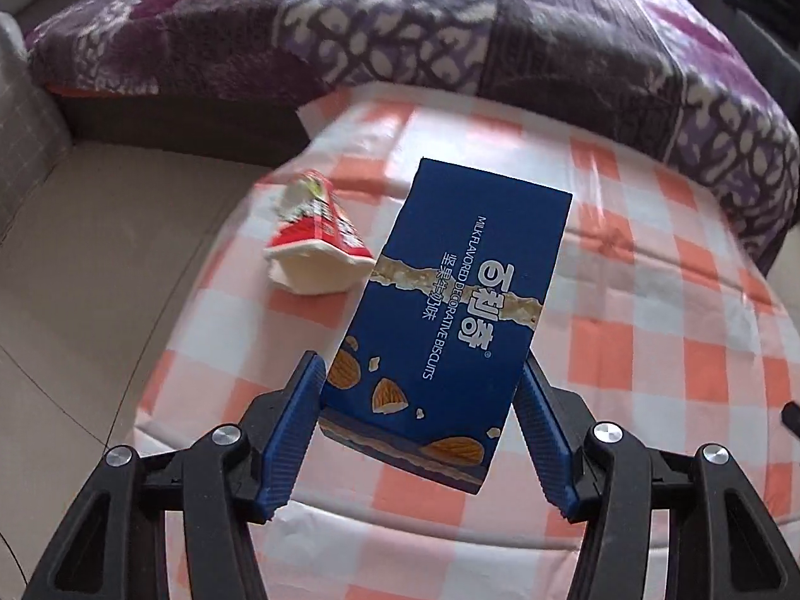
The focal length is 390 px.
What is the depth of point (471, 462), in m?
0.094
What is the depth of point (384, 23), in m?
0.420
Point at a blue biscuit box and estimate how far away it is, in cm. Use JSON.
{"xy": [426, 370], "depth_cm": 10.5}
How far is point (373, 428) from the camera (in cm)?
10.2
